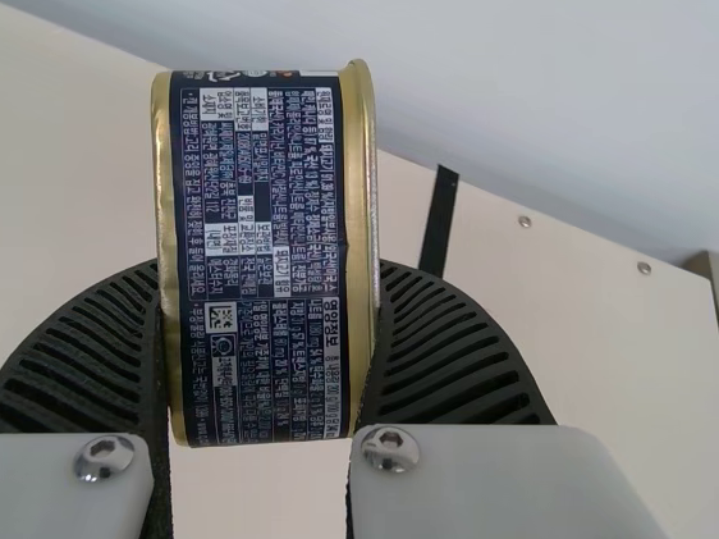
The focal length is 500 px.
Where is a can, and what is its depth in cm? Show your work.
Position in the image: (265, 177)
Endpoints: (260, 72), (280, 440)
Span in pixels = √((280 − 260)² + (440 − 72)²) = 369 px
True span ≈ 7.6 cm
Distance from the camera = focal length × true span ÷ span in pixels = 500 × 7.6 ÷ 369 = 10.3 cm
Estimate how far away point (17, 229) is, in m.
0.38
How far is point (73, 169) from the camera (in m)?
0.42
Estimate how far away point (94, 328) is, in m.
0.10
